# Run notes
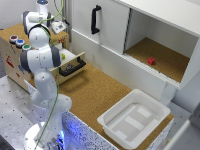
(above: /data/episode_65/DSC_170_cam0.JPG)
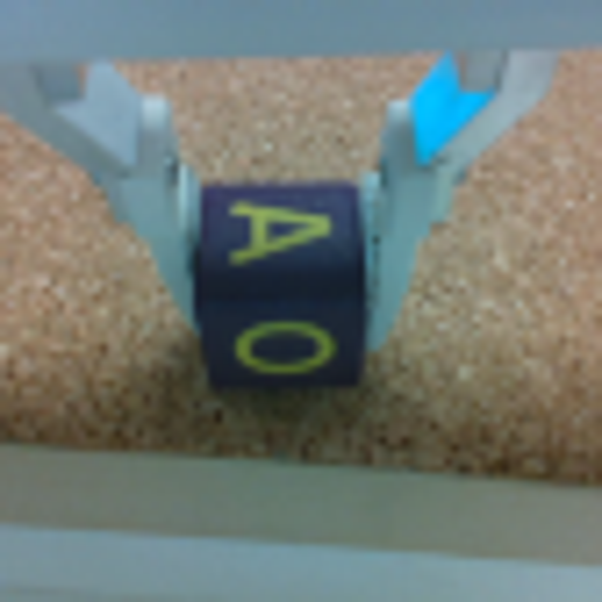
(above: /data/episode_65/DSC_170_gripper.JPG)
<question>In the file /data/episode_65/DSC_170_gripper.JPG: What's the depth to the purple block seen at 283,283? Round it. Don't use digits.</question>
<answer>six inches</answer>
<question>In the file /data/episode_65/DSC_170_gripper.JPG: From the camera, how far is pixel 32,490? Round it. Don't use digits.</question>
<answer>seven inches</answer>
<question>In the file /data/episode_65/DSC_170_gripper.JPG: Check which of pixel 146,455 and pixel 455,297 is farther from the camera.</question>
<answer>pixel 455,297</answer>
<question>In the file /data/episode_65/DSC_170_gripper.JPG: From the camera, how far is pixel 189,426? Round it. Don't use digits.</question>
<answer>seven inches</answer>
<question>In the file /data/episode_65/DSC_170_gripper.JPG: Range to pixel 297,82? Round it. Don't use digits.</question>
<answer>eleven inches</answer>
